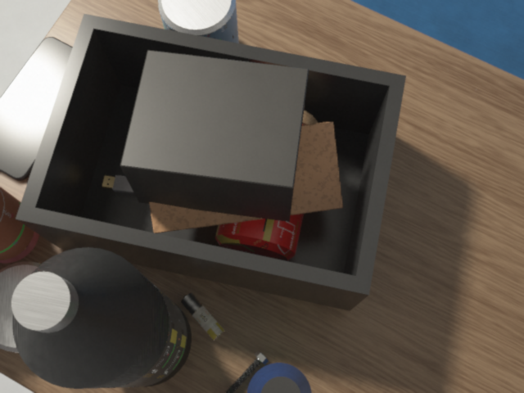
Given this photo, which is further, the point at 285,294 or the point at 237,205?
the point at 285,294

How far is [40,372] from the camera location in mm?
389

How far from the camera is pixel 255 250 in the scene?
0.60 meters

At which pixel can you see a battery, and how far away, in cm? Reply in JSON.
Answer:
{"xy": [202, 316], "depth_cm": 62.0}

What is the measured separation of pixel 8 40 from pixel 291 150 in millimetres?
1411

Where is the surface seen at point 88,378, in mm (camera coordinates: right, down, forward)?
(-104, 109, 386)

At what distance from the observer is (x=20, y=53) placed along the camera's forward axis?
167.0cm

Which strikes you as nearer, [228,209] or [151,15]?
[228,209]

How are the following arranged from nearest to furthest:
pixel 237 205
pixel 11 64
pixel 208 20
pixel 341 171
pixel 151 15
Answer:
pixel 237 205 < pixel 208 20 < pixel 341 171 < pixel 151 15 < pixel 11 64

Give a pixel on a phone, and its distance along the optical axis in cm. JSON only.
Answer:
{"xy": [30, 106], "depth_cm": 68.9}

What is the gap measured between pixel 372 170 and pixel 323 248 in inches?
4.70

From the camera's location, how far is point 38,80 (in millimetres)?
697

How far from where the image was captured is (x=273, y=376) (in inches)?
19.62

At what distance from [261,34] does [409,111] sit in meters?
0.19

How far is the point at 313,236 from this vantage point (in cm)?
65.4

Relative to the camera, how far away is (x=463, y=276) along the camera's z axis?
0.65 meters

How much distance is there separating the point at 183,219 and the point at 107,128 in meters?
0.17

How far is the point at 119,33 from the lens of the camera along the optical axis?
1.930 feet

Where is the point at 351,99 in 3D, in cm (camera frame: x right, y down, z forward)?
(8.6, -9.3, 61.4)
